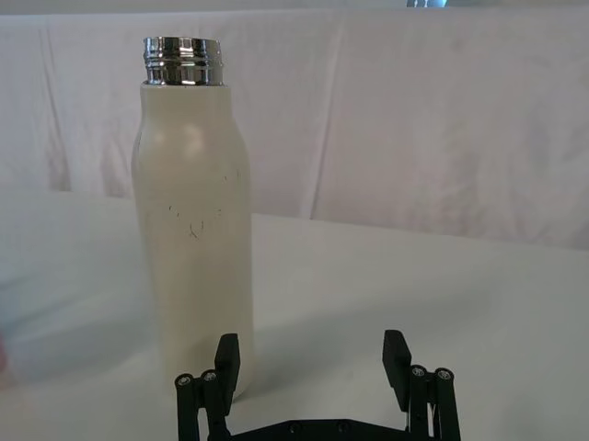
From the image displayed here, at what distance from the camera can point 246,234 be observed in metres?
0.217

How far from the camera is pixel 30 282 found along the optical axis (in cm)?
38.4

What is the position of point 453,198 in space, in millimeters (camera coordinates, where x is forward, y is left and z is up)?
(573, -247, 43)

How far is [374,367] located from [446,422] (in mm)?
153

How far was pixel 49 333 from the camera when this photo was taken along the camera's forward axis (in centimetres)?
30.9

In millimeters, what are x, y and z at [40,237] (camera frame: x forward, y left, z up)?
(494, 353, -15)

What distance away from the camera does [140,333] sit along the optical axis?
0.311 metres

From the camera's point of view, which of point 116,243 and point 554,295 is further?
point 116,243

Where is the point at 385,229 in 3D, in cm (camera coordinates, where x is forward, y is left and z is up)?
(55.2, -13.3, -0.5)

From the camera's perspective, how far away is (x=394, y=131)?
0.555m

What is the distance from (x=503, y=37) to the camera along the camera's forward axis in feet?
1.583

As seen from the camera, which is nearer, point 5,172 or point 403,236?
point 403,236

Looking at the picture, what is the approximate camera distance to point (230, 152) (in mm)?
194

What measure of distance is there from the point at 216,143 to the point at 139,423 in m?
0.185

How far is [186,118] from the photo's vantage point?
0.178 meters

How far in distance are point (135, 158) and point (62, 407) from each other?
0.180 meters

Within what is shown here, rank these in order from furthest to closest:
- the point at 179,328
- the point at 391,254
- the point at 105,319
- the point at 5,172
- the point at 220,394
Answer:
the point at 5,172 > the point at 391,254 > the point at 105,319 > the point at 179,328 > the point at 220,394

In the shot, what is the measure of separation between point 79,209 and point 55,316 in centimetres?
32.0

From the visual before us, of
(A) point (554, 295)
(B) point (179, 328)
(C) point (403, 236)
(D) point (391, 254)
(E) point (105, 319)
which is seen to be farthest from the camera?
(C) point (403, 236)

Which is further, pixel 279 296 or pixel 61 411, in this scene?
pixel 279 296

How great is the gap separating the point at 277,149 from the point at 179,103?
0.434 metres

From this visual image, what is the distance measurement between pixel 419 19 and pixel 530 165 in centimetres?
26.7

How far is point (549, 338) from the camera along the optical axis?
1.040ft
